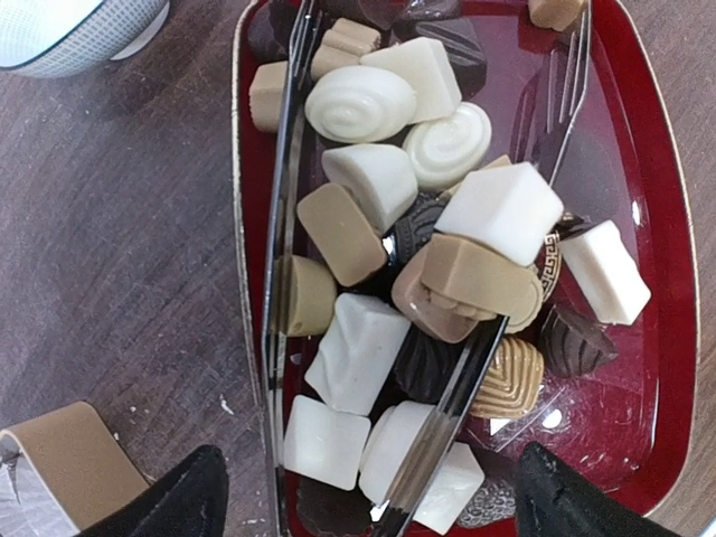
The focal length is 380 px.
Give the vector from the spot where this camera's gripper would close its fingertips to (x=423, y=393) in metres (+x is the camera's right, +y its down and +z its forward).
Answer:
(0.018, -0.013, 0.025)

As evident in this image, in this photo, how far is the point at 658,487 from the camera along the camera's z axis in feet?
0.354

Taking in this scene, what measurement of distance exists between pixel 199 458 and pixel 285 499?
50mm

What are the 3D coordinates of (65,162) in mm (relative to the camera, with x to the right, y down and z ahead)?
(-154, -53, 149)

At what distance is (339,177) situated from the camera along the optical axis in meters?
0.119

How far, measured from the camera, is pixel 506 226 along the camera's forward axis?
80mm

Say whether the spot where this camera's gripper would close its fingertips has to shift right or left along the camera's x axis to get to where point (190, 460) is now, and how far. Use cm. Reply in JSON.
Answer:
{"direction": "left", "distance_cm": 4.5}

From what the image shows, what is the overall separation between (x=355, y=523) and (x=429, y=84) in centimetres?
14.9

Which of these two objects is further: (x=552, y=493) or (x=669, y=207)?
(x=669, y=207)

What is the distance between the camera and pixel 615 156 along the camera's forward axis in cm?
12.8

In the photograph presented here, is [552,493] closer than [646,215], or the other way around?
[552,493]

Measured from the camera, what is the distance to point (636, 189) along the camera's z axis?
127 millimetres

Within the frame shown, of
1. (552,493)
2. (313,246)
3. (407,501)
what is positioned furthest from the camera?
(313,246)

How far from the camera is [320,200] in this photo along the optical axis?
0.118 metres

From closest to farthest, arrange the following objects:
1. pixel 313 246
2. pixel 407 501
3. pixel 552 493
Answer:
pixel 552 493 < pixel 407 501 < pixel 313 246

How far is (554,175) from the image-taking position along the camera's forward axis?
0.108 meters

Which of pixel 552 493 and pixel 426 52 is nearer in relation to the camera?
pixel 552 493

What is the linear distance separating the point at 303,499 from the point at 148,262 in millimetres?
112

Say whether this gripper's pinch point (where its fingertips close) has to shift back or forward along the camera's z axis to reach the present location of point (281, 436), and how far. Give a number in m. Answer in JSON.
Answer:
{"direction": "forward", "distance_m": 0.023}

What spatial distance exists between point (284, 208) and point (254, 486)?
114 millimetres

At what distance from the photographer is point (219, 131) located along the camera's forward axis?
0.143 m

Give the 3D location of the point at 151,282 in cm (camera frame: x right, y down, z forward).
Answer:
(-8.9, 0.7, 14.2)

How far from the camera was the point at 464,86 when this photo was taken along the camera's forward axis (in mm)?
130

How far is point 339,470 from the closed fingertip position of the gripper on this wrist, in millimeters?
28

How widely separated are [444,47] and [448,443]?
0.432 ft

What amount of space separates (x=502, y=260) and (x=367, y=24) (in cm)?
9.9

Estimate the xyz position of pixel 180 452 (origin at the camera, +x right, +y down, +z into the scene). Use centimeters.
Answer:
(-8.0, 8.2, 13.9)
